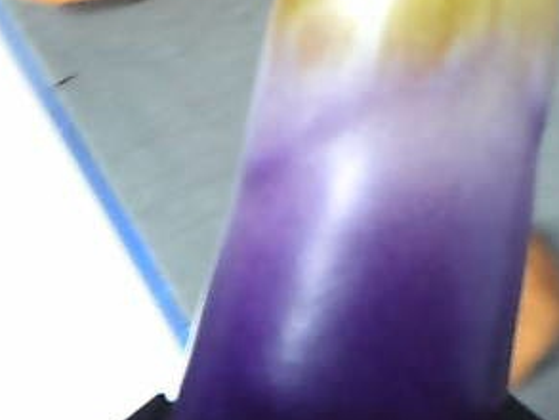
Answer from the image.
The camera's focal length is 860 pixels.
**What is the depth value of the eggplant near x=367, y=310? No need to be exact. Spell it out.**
Nine centimetres

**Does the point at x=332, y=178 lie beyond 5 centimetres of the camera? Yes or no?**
Yes

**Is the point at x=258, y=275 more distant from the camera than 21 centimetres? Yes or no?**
No

